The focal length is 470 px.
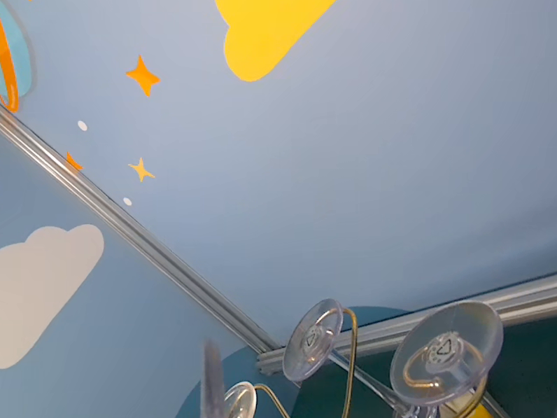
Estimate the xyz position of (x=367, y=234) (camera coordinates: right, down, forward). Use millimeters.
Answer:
(124, 34, 732)

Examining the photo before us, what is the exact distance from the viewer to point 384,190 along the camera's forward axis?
2.180 ft

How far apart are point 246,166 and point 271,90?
142mm

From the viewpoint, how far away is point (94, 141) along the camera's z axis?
33.15 inches

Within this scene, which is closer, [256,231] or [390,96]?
[390,96]

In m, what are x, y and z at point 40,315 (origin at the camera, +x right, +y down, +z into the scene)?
(-0.451, 0.186, 0.825)

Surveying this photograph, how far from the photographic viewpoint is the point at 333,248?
2.574ft

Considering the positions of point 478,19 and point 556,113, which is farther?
point 556,113

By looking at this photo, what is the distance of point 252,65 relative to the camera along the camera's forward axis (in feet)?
1.985

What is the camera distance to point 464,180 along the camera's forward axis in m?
0.613

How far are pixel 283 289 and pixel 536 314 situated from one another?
41.9cm

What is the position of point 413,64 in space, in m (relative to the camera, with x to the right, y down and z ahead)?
(0.137, -0.145, 0.535)

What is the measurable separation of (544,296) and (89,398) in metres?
0.733

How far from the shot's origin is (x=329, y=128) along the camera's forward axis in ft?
2.063

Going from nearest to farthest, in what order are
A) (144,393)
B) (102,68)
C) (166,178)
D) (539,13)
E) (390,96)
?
(539,13) < (390,96) < (102,68) < (166,178) < (144,393)

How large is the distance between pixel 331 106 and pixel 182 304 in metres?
0.580

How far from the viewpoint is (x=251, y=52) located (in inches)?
23.37

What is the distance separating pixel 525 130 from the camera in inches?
21.43

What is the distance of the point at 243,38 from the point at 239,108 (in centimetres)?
10.2

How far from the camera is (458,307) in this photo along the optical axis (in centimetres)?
30.7

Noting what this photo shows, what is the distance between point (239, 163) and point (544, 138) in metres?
0.384

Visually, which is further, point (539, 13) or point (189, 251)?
point (189, 251)

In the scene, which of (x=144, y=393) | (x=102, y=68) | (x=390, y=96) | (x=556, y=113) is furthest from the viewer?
(x=144, y=393)
